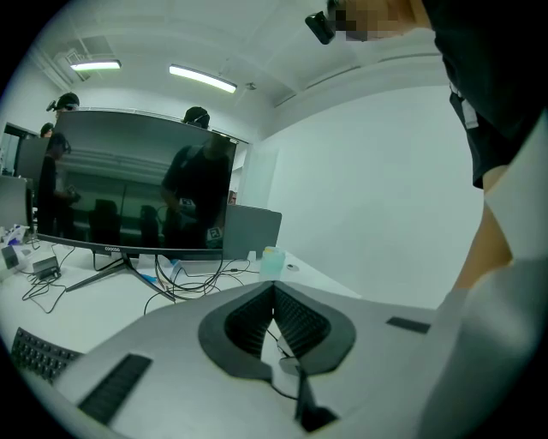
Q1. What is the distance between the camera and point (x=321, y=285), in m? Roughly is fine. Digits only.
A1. 0.50

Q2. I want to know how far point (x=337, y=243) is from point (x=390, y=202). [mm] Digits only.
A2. 615

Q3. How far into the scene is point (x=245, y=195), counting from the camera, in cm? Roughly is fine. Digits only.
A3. 301

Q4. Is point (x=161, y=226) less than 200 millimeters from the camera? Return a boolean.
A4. False

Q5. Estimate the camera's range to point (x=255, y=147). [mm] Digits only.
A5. 2760

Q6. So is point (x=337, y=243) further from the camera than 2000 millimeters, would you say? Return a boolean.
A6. False

